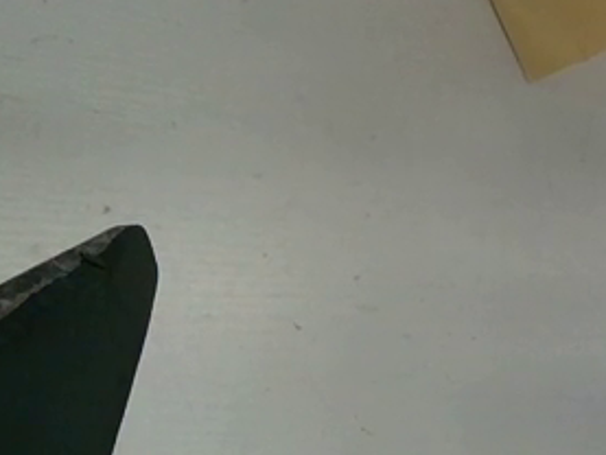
Query: i need the depth for the surface at 55,397
Use centimeters. Answer in a sentence.
Result: From the viewpoint of this photo, the surface at 55,397 is 12.0 centimetres away.
Query: Range to the surface at 287,351 in centimeters? Answer in a sentence.
Result: From the lens, the surface at 287,351 is about 37.8 centimetres away.
Query: Can you measure the surface at 55,397 to the surface at 287,351 in centimeters? Answer in a sentence.
Result: The surface at 287,351 lies at a distance from the surface at 55,397 of about 26.1 centimetres.
Query: Estimate depth: the surface at 73,40. Use centimeters. Answer in a sentence.
Result: The camera is separated from the surface at 73,40 by 35.5 centimetres.
Query: Does the surface at 158,410 or the surface at 576,390 sit farther from the camera? Answer in a sentence.
Result: Out of the surface at 158,410 and the surface at 576,390, the one further from the camera is the surface at 576,390.
